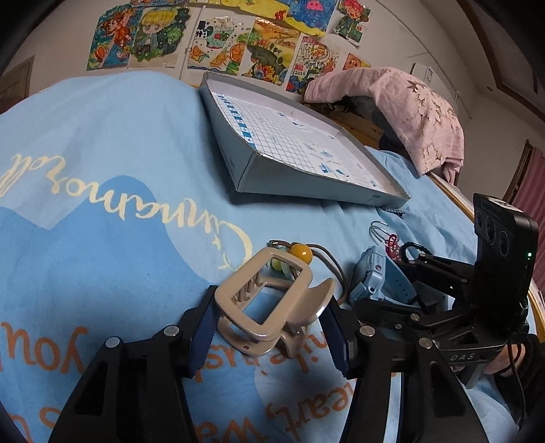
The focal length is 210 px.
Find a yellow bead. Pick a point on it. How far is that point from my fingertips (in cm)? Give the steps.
Where the fingertips would meet: at (268, 292), depth ≈ 13.1 cm
Yellow bead: at (301, 251), depth ≈ 14.2 cm
Ahead = object depth - fingertip depth = 14.2 - 13.1 = 1.1 cm
Right of the fingertips ≈ 2.3 cm
Down from the fingertips ≈ -2.5 cm
Straight-line distance = √(ahead² + right² + down²) = √(1.1² + 2.3² + (-2.5)²) = 3.6 cm
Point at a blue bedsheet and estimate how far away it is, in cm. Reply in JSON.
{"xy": [123, 214], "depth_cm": 9.5}
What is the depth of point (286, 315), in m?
0.095
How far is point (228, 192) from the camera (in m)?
0.168
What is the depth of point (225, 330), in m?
0.097
